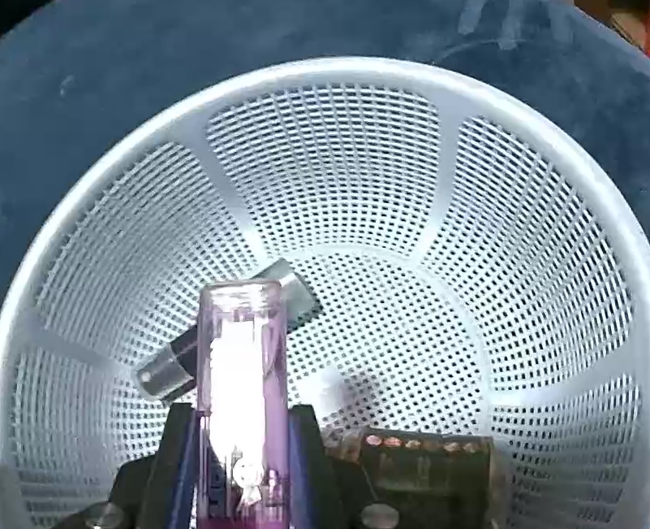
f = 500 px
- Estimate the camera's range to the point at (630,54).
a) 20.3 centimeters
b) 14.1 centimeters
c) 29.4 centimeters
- c)
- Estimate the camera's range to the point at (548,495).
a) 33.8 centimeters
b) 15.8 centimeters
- b)
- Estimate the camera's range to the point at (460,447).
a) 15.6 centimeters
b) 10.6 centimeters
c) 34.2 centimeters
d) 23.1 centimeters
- a)
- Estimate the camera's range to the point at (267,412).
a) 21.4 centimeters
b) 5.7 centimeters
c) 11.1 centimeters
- c)
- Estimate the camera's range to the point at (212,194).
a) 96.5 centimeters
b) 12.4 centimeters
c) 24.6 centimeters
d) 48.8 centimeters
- c)
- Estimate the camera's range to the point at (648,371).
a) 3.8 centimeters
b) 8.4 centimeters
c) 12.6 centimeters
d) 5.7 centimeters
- c)
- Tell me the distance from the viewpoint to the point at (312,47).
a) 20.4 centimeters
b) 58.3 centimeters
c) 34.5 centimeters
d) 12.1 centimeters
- c)
